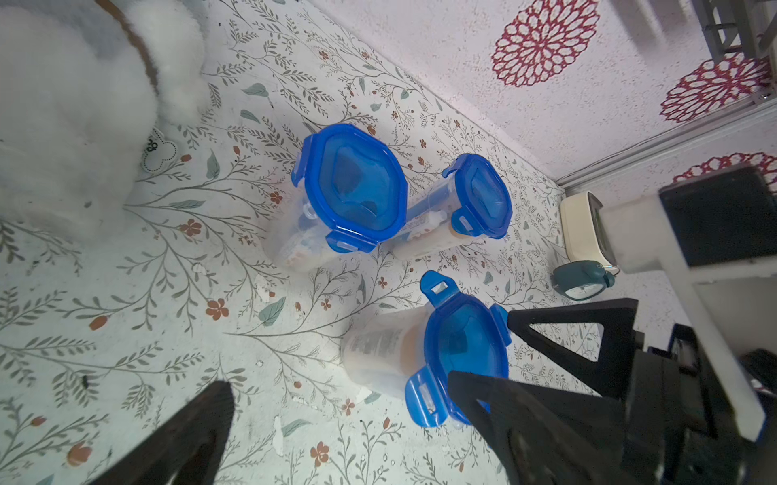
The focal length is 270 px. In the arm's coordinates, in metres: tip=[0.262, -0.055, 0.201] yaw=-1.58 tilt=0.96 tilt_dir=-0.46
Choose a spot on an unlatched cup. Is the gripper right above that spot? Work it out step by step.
Unlatched cup: pixel (462, 348)
Spot straight below the gripper: (257, 367)
Gap right in the picture ≈ 0.110 m
Gap up in the picture ≈ 0.014 m
Picture right, in the arm's axes = (cos(yaw), sin(yaw)) = (cos(-1.58), sin(-1.58)) = (-0.009, -1.000)
Picture up, in the arm's axes = (-sin(yaw), cos(yaw)) = (1.000, -0.009)
Move = gap right · picture right + gap up · picture up = 0.110 · (-0.009, -1.000) + 0.014 · (1.000, -0.009) = (0.013, -0.110) m
Goal = tip + move = (0.262, -0.055) + (0.013, -0.110) = (0.275, -0.165) m
Distance to move = √(0.013² + (-0.110)²) = 0.111 m
Lined up (within 0.02 m)? 0.111 ≥ 0.02, so no
